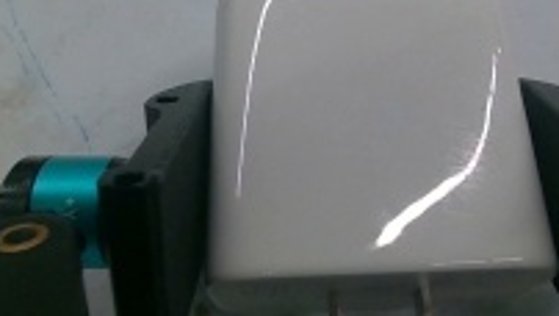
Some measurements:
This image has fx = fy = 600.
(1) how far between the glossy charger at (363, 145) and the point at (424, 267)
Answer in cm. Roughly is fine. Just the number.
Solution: 2
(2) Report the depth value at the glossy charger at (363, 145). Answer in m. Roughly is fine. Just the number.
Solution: 0.08
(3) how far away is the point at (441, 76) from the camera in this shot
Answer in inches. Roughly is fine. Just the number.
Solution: 3
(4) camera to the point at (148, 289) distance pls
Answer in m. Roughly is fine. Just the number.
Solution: 0.07
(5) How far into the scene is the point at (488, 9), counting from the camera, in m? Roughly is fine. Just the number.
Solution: 0.09
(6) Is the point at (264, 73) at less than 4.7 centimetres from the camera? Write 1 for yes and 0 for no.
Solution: 0
